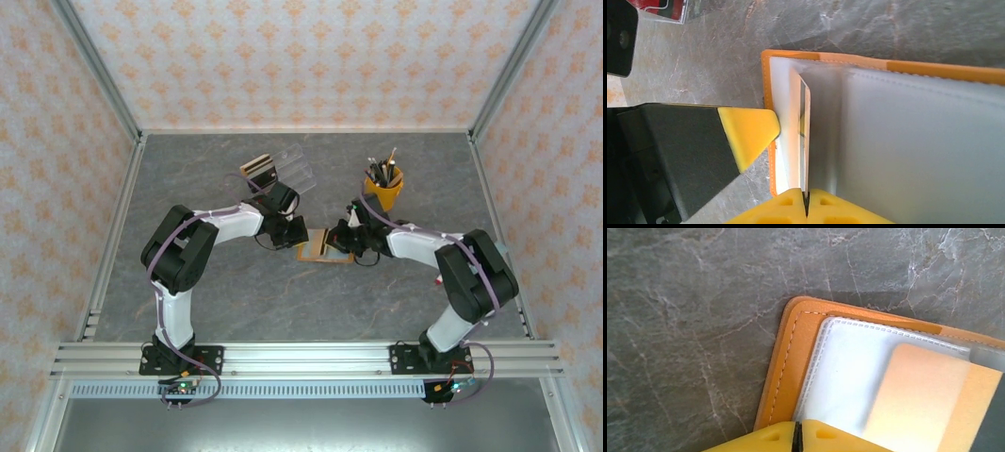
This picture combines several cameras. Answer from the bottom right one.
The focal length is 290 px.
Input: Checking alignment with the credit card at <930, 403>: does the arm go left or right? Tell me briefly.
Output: Should be right.
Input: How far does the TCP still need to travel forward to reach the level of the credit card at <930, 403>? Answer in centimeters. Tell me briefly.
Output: Approximately 0.9 cm.
